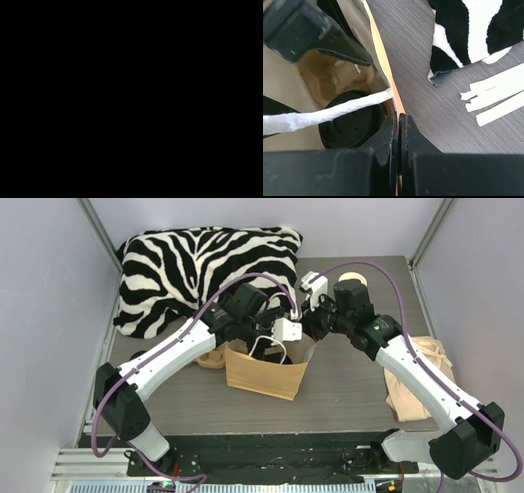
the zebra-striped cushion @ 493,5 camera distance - 28.4 centimetres
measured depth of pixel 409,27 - 39.9 centimetres
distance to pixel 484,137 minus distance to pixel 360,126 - 9.6 centimetres
